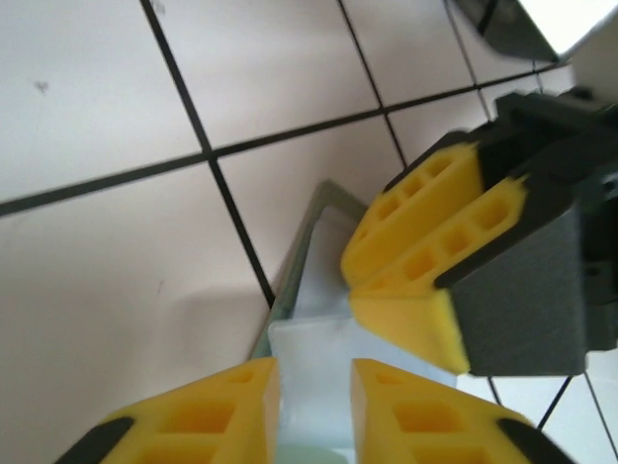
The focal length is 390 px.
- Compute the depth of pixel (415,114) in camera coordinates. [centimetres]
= 21.3
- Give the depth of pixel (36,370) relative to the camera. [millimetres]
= 101
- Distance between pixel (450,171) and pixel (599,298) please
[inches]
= 2.3
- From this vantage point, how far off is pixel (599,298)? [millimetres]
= 110
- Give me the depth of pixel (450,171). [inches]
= 5.3
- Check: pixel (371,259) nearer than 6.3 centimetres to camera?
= no
